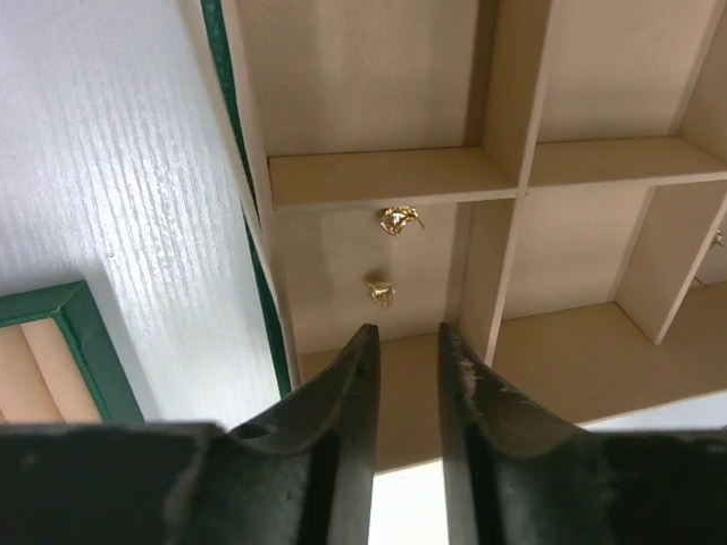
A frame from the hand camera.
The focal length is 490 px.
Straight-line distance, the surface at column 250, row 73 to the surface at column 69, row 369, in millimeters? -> approx 118 mm
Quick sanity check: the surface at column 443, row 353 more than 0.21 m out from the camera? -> No
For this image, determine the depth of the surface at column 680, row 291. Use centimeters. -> 17.5 cm.
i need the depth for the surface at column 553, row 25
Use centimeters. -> Depth: 11.3 cm.
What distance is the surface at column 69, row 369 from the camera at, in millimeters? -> 175 mm, roughly.
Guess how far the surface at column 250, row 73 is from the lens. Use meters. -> Approximately 0.128 m.
